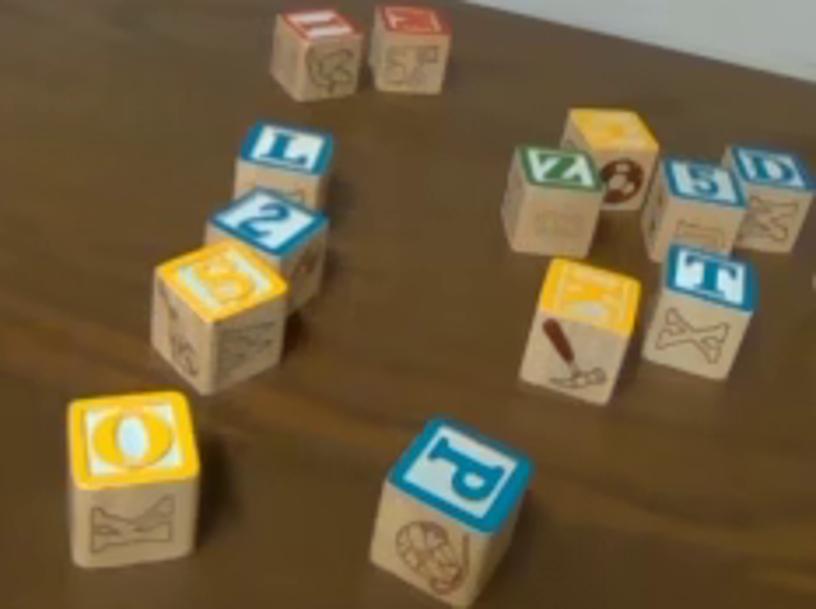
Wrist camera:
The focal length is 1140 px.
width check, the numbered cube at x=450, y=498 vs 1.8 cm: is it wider yes
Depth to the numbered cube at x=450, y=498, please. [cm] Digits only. 27.8
